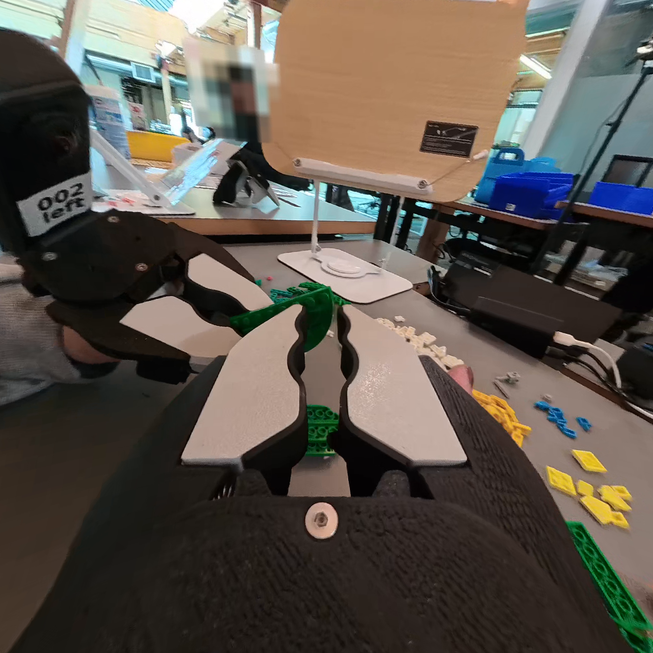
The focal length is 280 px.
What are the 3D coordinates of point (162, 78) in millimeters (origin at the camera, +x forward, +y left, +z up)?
(4761, 2789, 4247)

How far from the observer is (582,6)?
2557 mm

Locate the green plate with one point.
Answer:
(272, 311)

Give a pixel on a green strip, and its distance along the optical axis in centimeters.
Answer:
[612, 589], 15.7 centimeters

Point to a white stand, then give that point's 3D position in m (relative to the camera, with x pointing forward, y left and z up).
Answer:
[366,175], at (0.407, -0.059, 0.220)

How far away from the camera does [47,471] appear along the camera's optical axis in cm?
16.9

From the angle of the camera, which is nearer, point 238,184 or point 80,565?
point 80,565

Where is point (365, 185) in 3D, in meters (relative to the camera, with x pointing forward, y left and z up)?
(0.430, -0.061, 0.217)

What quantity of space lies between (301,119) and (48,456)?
49.4 cm

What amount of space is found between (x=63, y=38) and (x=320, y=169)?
0.323m

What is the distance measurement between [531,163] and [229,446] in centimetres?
230.0

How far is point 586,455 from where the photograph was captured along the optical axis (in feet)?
0.764

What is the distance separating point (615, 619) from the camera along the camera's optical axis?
14.3 centimetres

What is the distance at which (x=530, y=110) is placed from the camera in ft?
10.439

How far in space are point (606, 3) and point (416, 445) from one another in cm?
442.4

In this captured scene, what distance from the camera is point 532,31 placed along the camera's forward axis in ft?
9.809

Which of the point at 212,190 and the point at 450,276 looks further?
the point at 212,190

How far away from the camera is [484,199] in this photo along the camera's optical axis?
184.5 cm

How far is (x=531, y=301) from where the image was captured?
17.58 inches
